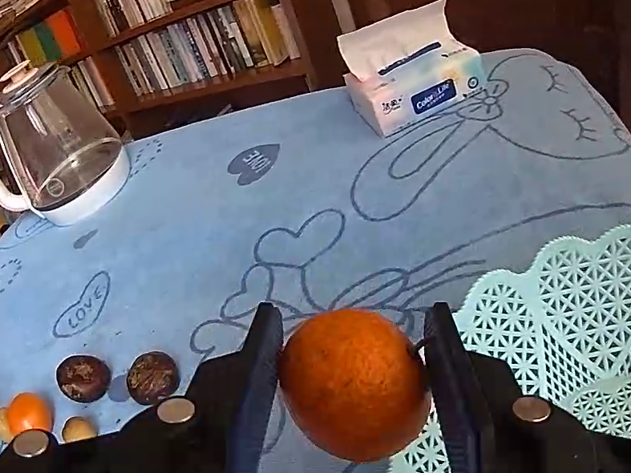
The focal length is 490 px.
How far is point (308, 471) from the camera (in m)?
0.228
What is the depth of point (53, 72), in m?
0.509
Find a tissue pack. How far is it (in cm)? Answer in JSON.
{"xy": [410, 68], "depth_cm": 47.4}
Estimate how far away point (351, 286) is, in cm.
33.3
